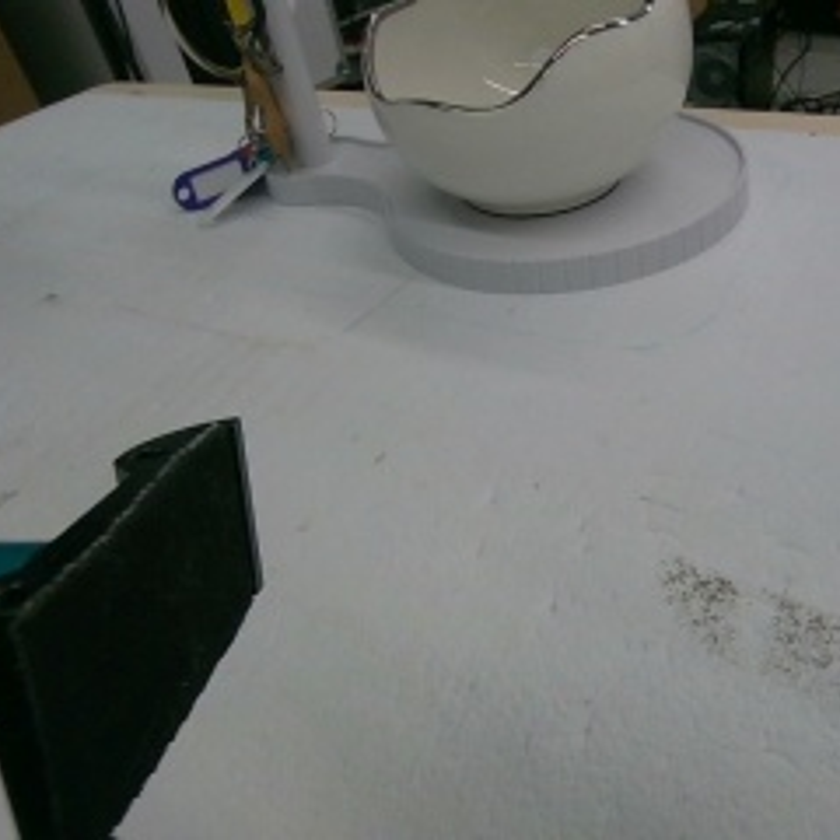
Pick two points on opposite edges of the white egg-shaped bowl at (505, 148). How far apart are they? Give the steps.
Actual size ≈ 11.8 cm
Edge pixels: (372, 108), (677, 108)
Apparent size = 677 - 372 = 305 px
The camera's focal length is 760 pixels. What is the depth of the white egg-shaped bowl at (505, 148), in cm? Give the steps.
Distance = focal length * actual size / apparent size = 760 * 11.8 / 305 = 29.4 cm
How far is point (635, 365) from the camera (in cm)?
25.9
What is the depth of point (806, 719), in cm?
16.0
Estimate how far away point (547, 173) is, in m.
0.288
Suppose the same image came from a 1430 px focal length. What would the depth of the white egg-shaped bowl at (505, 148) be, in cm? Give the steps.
Distance = focal length * actual size / apparent size = 1430 * 11.8 / 305 = 55.3 cm
